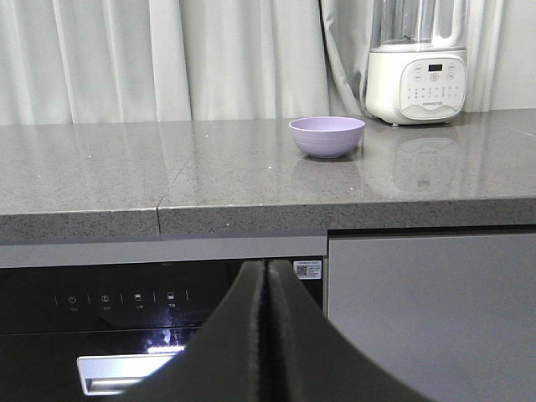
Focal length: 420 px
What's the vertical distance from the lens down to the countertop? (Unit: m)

0.208 m

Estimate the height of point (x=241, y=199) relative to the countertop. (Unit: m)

0.000 m

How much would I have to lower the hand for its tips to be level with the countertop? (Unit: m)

0.139 m

